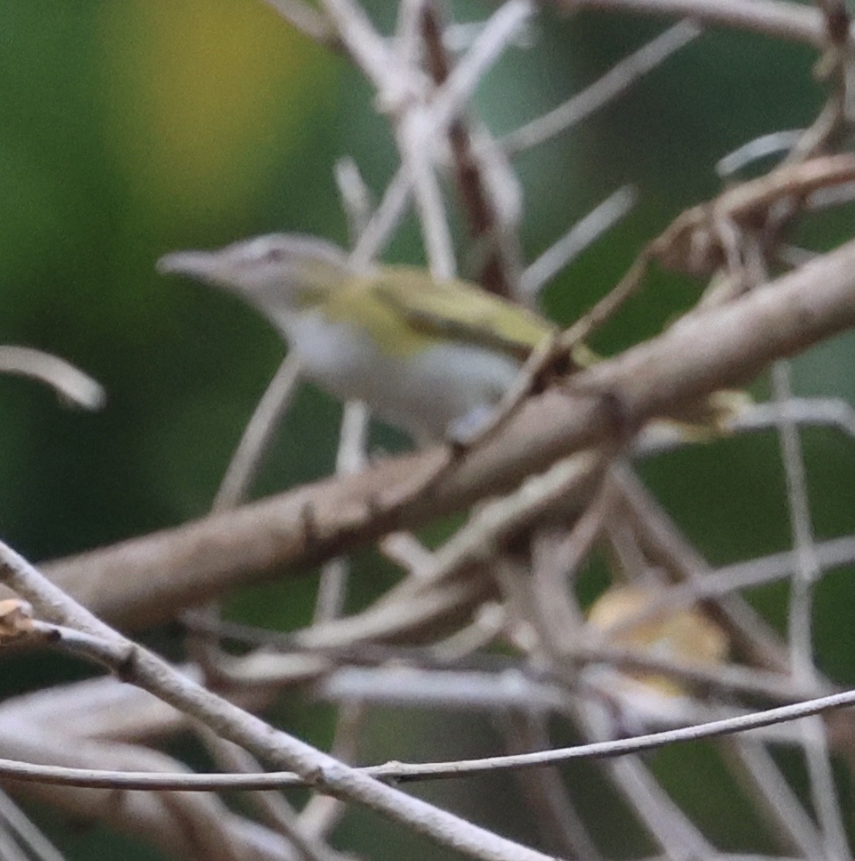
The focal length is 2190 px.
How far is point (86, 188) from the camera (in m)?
0.56
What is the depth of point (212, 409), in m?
0.57
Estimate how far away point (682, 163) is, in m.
0.62
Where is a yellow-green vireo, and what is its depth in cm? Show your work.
Location: (386, 328)
Endpoints: (166, 255), (717, 419)
Size in pixels = √((717 - 166)² + (419 - 255)²) = 575 px
Actual size ≈ 13.3 cm
Depth = focal length × actual size / size in pixels = 2190 × 13.3 / 575 = 50.7 cm
